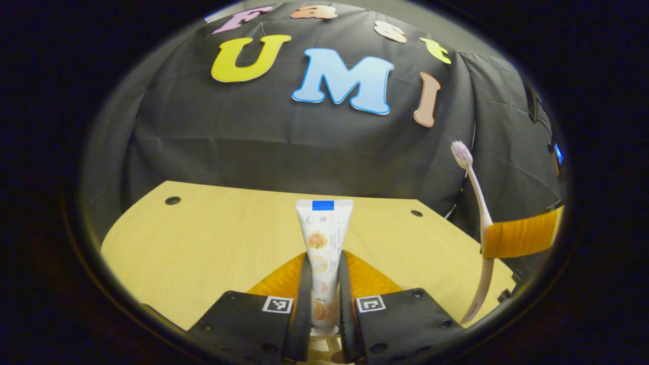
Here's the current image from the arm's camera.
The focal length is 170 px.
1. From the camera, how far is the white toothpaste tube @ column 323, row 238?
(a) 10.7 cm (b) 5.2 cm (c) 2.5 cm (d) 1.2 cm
(a)
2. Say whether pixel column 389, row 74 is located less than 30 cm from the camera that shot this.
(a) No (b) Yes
(a)
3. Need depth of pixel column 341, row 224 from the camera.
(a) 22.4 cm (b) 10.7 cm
(b)
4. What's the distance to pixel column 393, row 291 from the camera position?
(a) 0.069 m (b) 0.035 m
(a)
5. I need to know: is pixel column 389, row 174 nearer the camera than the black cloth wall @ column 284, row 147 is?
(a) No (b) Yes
(a)
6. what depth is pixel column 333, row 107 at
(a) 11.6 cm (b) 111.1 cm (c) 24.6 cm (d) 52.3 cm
(d)
